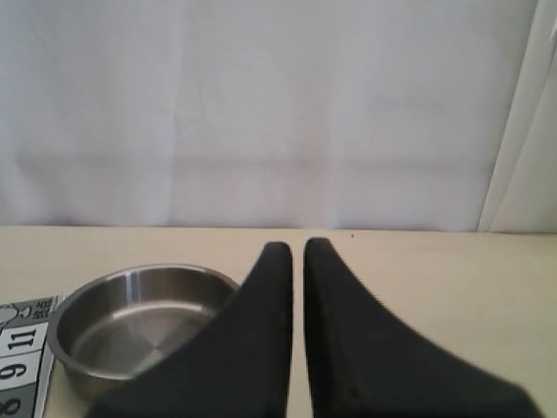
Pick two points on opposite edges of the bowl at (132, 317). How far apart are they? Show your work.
Actual span ≈ 17.6 cm
Edges: (60, 361), (209, 269)
Span in the image = sqrt((209 - 60)^2 + (361 - 269)^2) = 175 px
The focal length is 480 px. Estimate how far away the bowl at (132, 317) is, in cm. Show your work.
Distance from the camera = focal length * actual span / span in the image = 480 * 17.6 / 175 = 48.3 cm
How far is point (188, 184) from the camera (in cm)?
72.3
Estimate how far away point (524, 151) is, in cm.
70.1
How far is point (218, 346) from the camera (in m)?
0.070
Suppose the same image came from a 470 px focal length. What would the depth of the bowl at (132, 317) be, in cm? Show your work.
Distance from the camera = focal length * actual span / span in the image = 470 * 17.6 / 175 = 47.3 cm
